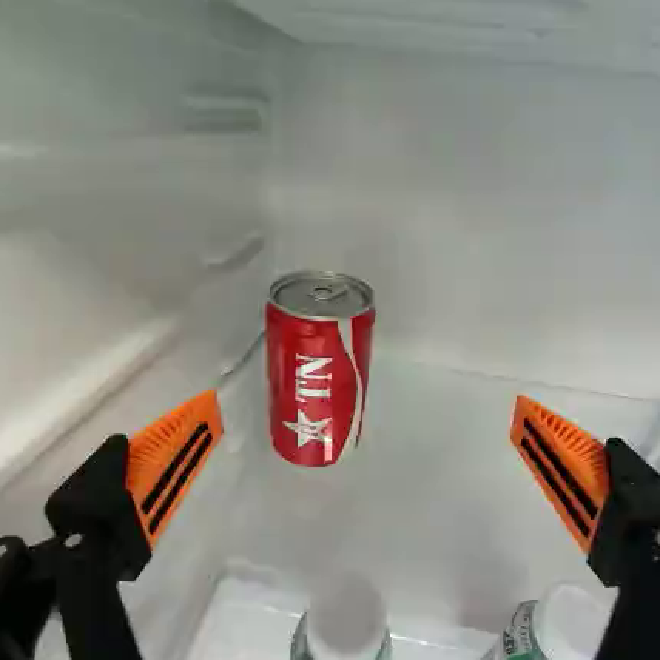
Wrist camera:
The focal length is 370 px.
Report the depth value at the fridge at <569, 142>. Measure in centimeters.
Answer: around 25.3 centimeters
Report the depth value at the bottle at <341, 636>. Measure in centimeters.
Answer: around 17.6 centimeters
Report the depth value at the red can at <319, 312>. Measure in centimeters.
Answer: around 17.5 centimeters
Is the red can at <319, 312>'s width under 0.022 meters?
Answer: no
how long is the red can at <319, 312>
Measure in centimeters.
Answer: around 11.0 centimeters
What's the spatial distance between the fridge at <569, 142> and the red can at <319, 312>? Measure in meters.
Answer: around 0.215 meters
